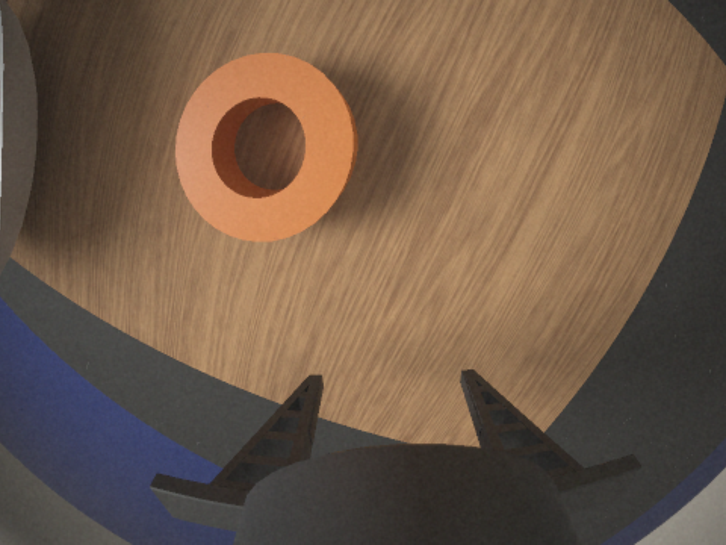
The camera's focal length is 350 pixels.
### depth of the spot at (201, 318)
Approx. 5.7 in.

### Which has more distance from the camera: the spot at (557, 70) or the spot at (324, 429)?
The spot at (324, 429).

### please estimate depth for the spot at (310, 359)
Approx. 5.9 in.

### So how far away from us is the spot at (62, 90) in this picture?
Approx. 4.2 in.

### How much distance separates the camera from the spot at (505, 6)?
Approx. 3.7 in.

### Depth reading at the spot at (171, 433)?
Approx. 7.1 in.

### Distance of the spot at (62, 90) relative to the spot at (201, 318)?
Approx. 5.4 in.

